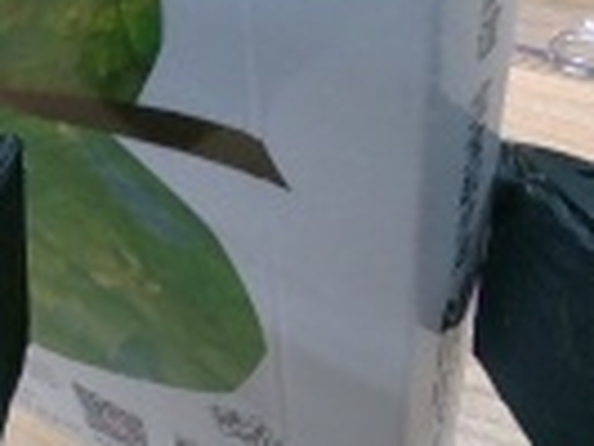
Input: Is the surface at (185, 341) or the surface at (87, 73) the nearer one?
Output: The surface at (87, 73) is closer.
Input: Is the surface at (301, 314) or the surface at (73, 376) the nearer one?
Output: The surface at (301, 314) is closer.
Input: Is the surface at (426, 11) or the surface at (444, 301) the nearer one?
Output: The surface at (426, 11) is closer.
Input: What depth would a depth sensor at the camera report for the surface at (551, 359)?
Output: That's 9.3 centimeters.
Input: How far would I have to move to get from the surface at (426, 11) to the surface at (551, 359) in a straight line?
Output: Around 3.9 centimeters, point to point.
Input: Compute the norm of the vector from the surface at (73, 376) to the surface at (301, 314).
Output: About 7.1 centimeters.
